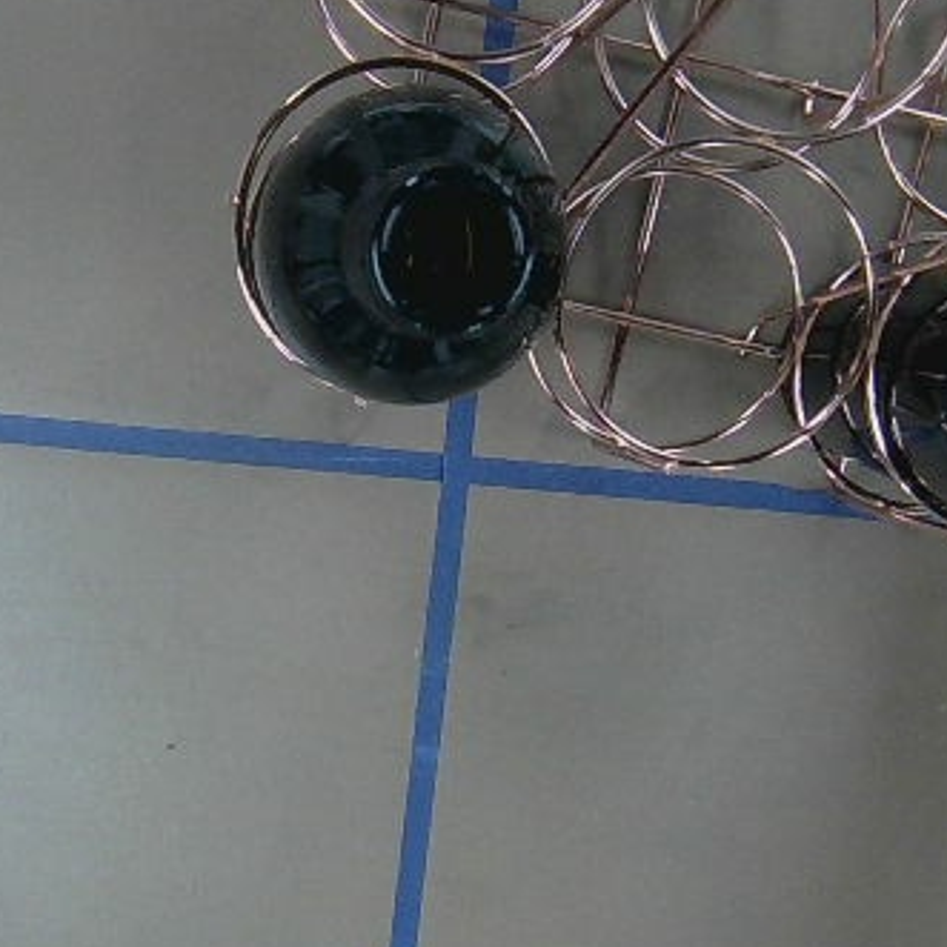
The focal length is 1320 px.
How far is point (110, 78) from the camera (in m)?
0.440
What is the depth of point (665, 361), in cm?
45.8
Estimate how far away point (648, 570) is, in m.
0.469
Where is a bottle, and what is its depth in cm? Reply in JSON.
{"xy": [407, 258], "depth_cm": 20.1}
